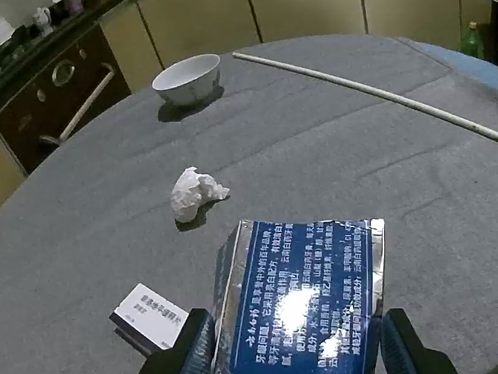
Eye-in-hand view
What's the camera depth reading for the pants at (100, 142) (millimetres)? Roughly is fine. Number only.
No pants in this image.
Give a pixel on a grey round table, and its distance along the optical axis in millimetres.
(357, 142), 425 mm
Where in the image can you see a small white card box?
(152, 322)
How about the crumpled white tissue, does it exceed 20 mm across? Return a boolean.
True
